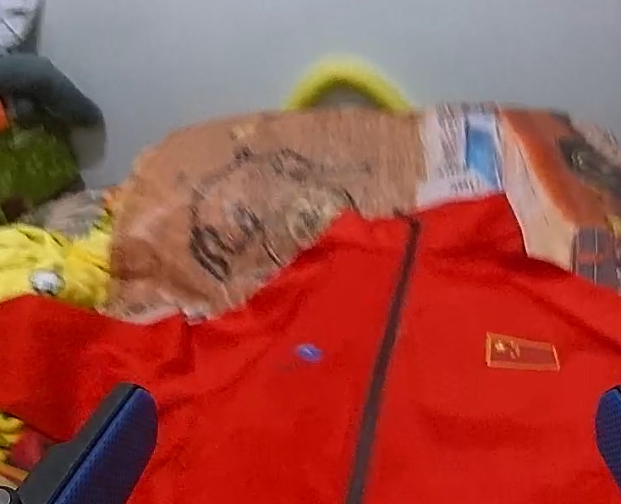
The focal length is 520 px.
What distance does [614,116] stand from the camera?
1.28 metres

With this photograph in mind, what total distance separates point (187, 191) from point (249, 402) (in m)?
0.34

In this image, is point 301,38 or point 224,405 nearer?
point 224,405

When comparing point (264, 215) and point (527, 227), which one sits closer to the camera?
point (527, 227)

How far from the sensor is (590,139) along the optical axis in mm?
702

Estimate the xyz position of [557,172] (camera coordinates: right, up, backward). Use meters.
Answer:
(0.319, 0.105, -0.623)

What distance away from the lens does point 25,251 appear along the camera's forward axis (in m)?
0.64

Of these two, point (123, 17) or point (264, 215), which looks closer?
point (264, 215)

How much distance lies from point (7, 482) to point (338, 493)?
1.137ft

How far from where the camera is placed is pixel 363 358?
0.41 meters

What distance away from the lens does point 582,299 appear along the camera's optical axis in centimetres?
44.5

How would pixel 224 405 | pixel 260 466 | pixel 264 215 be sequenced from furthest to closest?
1. pixel 264 215
2. pixel 224 405
3. pixel 260 466

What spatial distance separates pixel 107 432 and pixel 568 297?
0.46 metres

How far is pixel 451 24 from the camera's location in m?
1.27

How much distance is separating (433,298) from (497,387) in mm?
117

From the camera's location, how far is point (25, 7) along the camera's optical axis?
55.37 inches

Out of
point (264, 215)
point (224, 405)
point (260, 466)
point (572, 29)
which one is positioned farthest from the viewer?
point (572, 29)

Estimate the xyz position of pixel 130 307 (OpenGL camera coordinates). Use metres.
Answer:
(-0.229, -0.069, -0.634)

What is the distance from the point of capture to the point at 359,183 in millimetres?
693

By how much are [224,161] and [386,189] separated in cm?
22.5

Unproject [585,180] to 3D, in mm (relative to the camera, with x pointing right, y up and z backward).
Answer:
(359, 95, -617)

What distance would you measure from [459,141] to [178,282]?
41.6 centimetres

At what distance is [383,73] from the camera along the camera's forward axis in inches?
54.60
